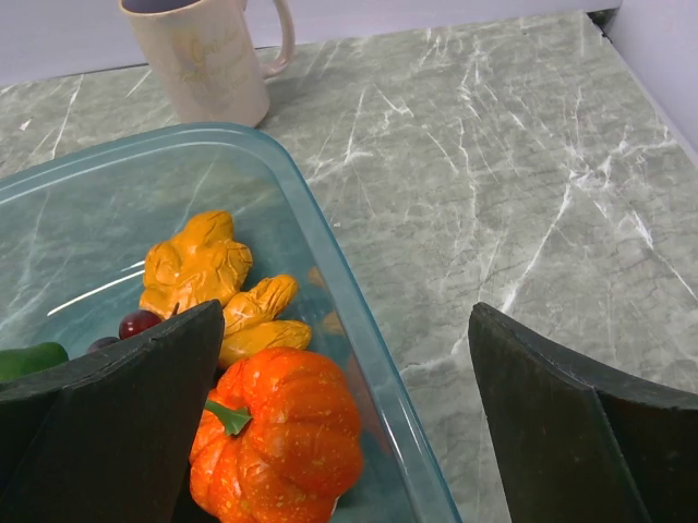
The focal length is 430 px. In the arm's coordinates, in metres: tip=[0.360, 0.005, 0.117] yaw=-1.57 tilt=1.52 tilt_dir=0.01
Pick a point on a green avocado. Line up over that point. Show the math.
Green avocado: pixel (17, 362)
Spot straight below the gripper: (355, 353)
Gap right in the image ≈ -0.178 m
Gap up in the image ≈ 0.012 m (as if seen from straight overhead; perspective puts the point's pixel below the landing spot)
Image right, in the arm's axes = (cos(yaw), sin(yaw)) = (cos(-1.57), sin(-1.57)) = (0.001, -1.000)
Image up, in the arm's axes = (-sin(yaw), cos(yaw)) = (1.000, 0.001)
Move = gap right * image right + gap up * image up = -0.178 * (0.001, -1.000) + 0.012 * (1.000, 0.001) = (0.012, 0.178) m
Target = tip + move = (0.360, 0.005) + (0.012, 0.178) = (0.372, 0.183) m
Length of the move = sqrt(0.012^2 + 0.178^2) = 0.178 m
Lined up to begin with (within 0.02 m)? 0.178 >= 0.02, so no
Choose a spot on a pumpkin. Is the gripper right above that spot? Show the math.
Pumpkin: pixel (285, 471)
Spot straight below the gripper: (355, 353)
Gap right in the image ≈ -0.028 m
Gap up in the image ≈ -0.042 m
Image right, in the arm's axes = (cos(yaw), sin(yaw)) = (cos(-1.57), sin(-1.57)) = (0.001, -1.000)
Image up, in the arm's axes = (-sin(yaw), cos(yaw)) = (1.000, 0.001)
Move = gap right * image right + gap up * image up = -0.028 * (0.001, -1.000) + (-0.042) * (1.000, 0.001) = (-0.042, 0.028) m
Target = tip + move = (0.360, 0.005) + (-0.042, 0.028) = (0.318, 0.033) m
Length of the move = sqrt((-0.042)^2 + 0.028^2) = 0.050 m
Lined up (within 0.02 m)? 0.050 >= 0.02, so no
